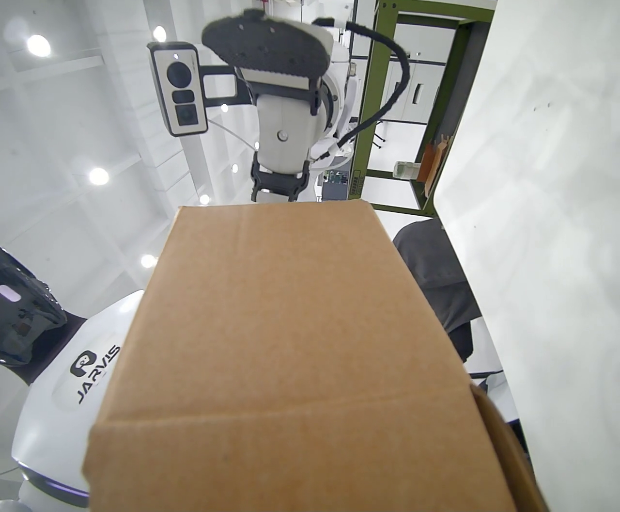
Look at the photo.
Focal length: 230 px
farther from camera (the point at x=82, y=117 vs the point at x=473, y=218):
the point at x=82, y=117
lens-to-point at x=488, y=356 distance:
64.9 cm
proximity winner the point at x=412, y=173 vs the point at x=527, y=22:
the point at x=527, y=22
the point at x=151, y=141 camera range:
400.5 cm
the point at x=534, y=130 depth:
24.0 cm
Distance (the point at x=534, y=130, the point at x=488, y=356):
68.3 cm
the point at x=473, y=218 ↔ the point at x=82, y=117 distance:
492.1 cm
